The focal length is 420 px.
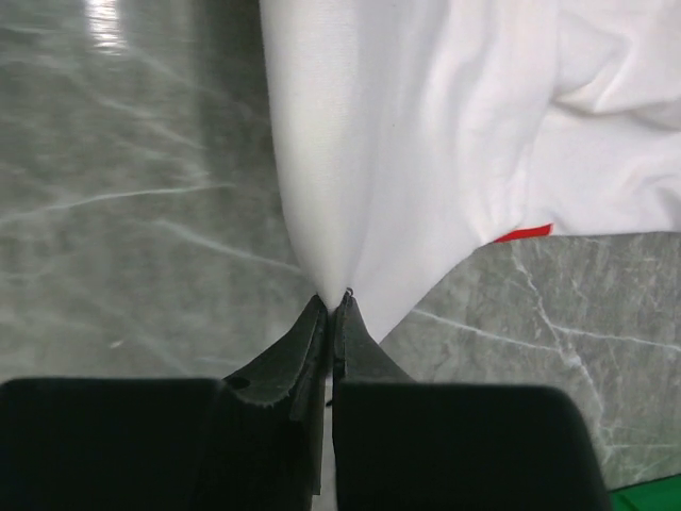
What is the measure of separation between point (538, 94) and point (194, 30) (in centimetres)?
19.9

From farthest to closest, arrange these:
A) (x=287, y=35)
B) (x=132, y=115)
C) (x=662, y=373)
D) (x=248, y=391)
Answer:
1. (x=662, y=373)
2. (x=132, y=115)
3. (x=287, y=35)
4. (x=248, y=391)

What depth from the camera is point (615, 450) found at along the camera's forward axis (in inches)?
16.75

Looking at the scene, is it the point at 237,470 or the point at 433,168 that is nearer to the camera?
the point at 237,470

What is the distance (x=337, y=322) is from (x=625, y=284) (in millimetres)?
339

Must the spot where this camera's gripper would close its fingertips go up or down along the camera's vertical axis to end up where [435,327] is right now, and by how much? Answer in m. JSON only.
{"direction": "down", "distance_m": 0.037}

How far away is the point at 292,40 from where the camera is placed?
0.115 m

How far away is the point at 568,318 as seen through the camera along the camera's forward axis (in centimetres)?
35.1

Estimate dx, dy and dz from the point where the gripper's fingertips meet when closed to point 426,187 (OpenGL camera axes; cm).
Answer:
(5.0, 5.6, -9.1)

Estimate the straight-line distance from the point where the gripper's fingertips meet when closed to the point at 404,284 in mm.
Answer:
112

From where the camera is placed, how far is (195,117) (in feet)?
0.754

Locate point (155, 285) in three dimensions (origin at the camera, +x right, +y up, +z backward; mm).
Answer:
(-117, -20, -253)

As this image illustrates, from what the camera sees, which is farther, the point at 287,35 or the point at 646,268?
the point at 646,268

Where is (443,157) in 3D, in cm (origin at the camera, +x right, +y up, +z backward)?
(5.4, 5.6, -24.2)

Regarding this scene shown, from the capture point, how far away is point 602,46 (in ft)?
0.825

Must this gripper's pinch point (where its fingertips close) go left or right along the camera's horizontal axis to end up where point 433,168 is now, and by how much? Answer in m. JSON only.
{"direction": "right", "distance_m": 0.054}

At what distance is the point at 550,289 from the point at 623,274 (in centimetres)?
7.2

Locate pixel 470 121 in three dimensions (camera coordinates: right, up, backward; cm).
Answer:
(7.1, 7.7, -24.4)

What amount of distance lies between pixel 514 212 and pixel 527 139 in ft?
0.152

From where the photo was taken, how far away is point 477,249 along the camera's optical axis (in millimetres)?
305

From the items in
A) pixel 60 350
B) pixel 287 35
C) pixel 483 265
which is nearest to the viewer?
pixel 287 35

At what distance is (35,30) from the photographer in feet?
0.657

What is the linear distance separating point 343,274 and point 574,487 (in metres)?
0.109

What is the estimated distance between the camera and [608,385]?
1.283 feet

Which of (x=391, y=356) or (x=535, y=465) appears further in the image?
(x=391, y=356)

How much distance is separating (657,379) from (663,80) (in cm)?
29.2

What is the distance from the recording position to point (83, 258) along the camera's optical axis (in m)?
0.237
